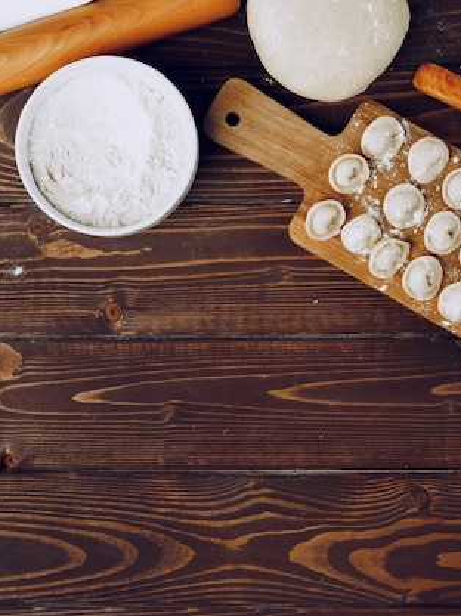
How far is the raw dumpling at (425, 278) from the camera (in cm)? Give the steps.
Edges: (422, 255), (422, 302)
True size ≈ 3.9 cm
Size in the image = 302 - 255 = 47 px
Focal length ≈ 830 px
Depth = focal length * true size / size in the image = 830 * 3.9 / 47 = 68.9 cm
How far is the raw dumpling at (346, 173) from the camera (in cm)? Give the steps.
Edges: (328, 173), (370, 173)
True size ≈ 3.6 cm
Size in the image = 370 - 328 = 42 px
Depth = focal length * true size / size in the image = 830 * 3.6 / 42 = 71.1 cm
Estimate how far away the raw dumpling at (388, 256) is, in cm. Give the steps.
Edges: (368, 258), (407, 258)
True size ≈ 3.4 cm
Size in the image = 407 - 368 = 39 px
Depth = focal length * true size / size in the image = 830 * 3.4 / 39 = 72.4 cm
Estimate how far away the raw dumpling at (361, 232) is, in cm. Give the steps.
Edges: (373, 216), (346, 250)
True size ≈ 3.6 cm
Size in the image = sqrt((373 - 346)^2 + (250 - 216)^2) = 43 px
Depth = focal length * true size / size in the image = 830 * 3.6 / 43 = 69.5 cm
